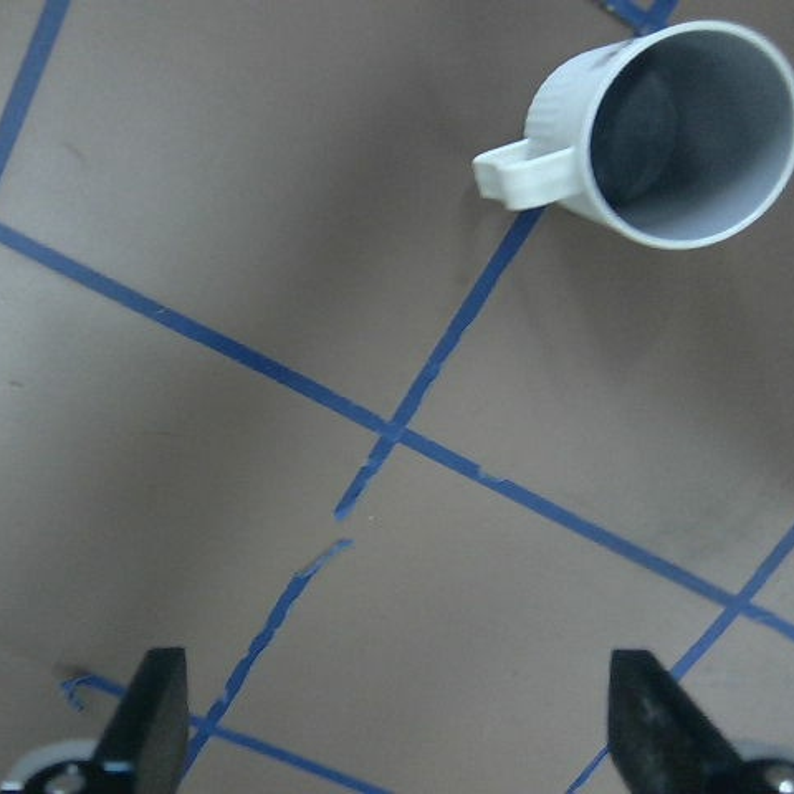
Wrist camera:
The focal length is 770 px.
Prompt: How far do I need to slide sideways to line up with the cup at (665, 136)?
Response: Best guess: 5.8in right.

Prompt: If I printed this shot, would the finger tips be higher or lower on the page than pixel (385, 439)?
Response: In the shot, the finger tips appear lower than pixel (385, 439).

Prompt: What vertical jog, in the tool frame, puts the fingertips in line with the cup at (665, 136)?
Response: Move the gripper 6.3in up.

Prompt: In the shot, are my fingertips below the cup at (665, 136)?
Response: Yes.

